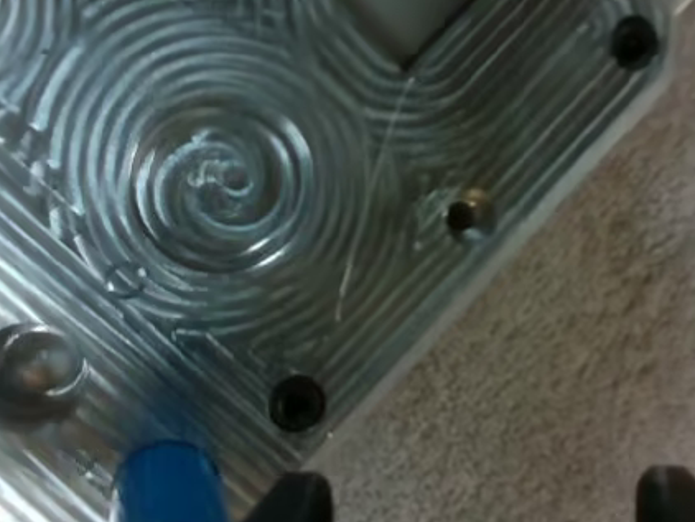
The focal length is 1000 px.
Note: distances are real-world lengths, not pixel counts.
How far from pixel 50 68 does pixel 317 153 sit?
0.046 m

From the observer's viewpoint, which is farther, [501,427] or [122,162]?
[501,427]

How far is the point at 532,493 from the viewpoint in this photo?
25.9cm

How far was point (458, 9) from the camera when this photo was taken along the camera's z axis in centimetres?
18.6

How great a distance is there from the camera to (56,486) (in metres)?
0.176

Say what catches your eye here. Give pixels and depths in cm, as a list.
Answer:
- metal fixture (223, 173): 17.8 cm

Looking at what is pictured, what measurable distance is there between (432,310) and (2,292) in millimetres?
75

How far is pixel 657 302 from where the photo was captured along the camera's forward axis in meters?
0.263

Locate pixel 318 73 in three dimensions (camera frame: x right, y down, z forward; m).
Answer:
(-0.005, -0.033, 0.179)

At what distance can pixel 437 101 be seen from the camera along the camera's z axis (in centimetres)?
18.5

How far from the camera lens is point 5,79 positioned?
16.8 cm

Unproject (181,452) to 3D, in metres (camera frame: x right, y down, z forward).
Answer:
(-0.028, 0.033, 0.177)

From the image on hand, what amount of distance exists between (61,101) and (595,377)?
6.09 inches

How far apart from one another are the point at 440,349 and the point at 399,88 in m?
0.087

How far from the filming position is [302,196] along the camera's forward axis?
0.181m

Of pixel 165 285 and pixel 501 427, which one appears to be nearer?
pixel 165 285

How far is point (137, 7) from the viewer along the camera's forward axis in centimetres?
17.1

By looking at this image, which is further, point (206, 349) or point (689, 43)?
point (689, 43)
